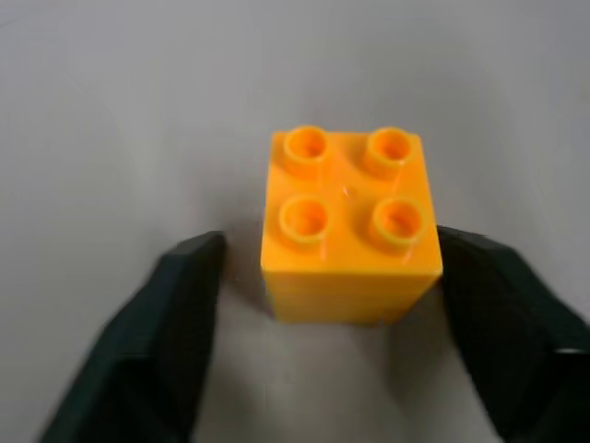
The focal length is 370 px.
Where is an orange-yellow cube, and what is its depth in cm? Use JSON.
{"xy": [351, 254], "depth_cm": 6.8}
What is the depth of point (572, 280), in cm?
9.3
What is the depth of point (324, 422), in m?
0.082
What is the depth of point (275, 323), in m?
0.092
